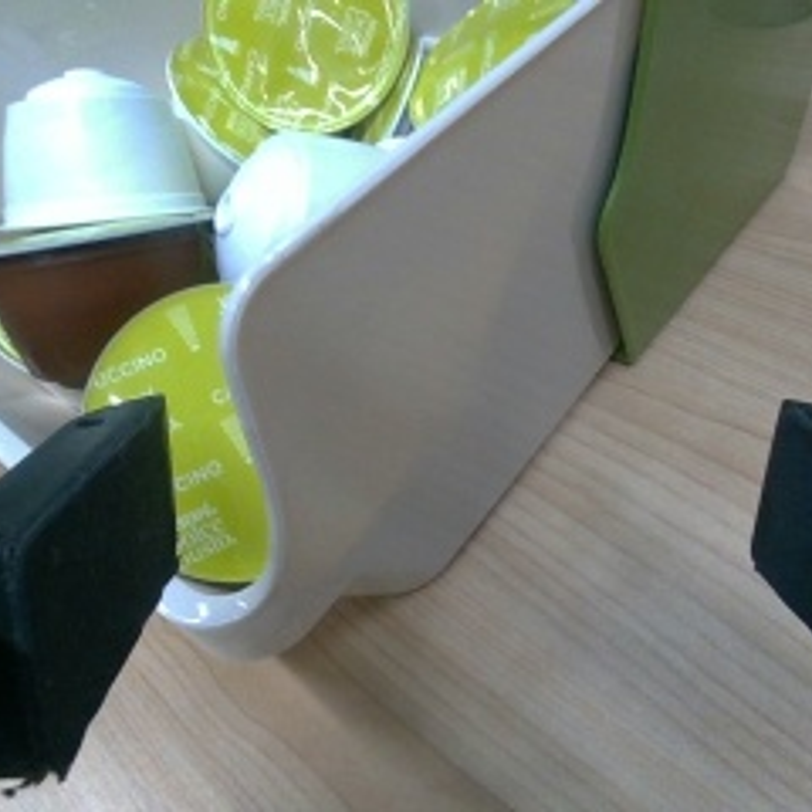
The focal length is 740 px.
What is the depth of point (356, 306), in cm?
10.4
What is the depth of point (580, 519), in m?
0.187
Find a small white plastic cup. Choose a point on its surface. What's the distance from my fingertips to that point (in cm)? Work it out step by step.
Where the fingertips would meet: pixel (449, 448), depth ≈ 11.2 cm
Small white plastic cup: pixel (96, 143), depth ≈ 16.4 cm
Forward = object depth - fingertip depth = 16.4 - 11.2 = 5.2 cm
Right of the fingertips ≈ -7.5 cm
Down from the fingertips ≈ -6.5 cm
Distance = √(forward² + right² + down²) = √(5.2² + (-7.5)² + (-6.5)²) = 11.2 cm
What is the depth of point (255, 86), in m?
0.182
